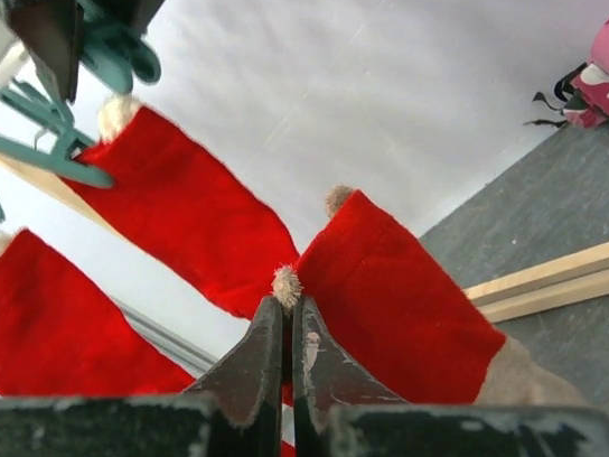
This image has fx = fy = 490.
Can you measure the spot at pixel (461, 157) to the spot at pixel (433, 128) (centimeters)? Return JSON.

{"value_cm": 5.3}

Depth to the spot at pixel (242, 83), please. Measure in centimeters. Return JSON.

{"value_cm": 60.6}

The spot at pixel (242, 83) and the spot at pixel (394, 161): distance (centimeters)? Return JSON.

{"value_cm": 21.7}

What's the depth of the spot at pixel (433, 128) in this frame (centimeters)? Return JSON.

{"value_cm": 59.7}

